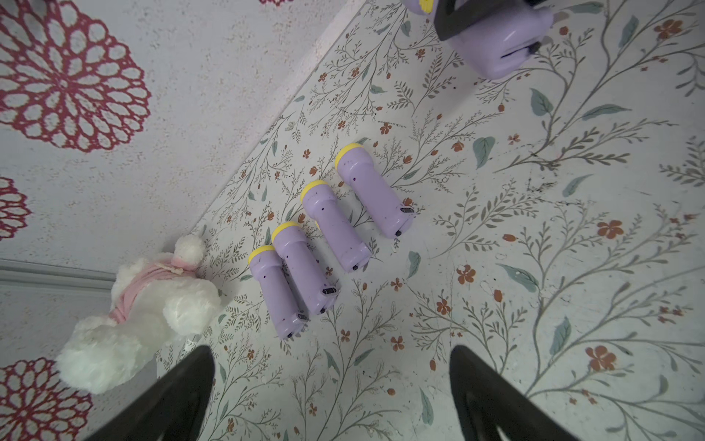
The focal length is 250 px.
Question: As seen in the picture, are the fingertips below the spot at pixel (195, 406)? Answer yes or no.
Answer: No.

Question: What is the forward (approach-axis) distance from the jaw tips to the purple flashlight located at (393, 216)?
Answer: 16.5 centimetres.

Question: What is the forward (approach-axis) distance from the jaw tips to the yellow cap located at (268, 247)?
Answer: 23.9 centimetres.

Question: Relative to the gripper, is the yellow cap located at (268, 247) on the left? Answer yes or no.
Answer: Yes.

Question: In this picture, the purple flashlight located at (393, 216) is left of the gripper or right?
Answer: Right.

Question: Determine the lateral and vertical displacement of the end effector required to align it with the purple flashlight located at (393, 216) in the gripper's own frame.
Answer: Right: 5.8 centimetres and down: 2.5 centimetres.

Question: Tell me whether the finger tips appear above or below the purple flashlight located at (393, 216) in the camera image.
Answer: Below.

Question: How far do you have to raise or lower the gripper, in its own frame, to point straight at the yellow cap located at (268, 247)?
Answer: Down: 10.8 centimetres.

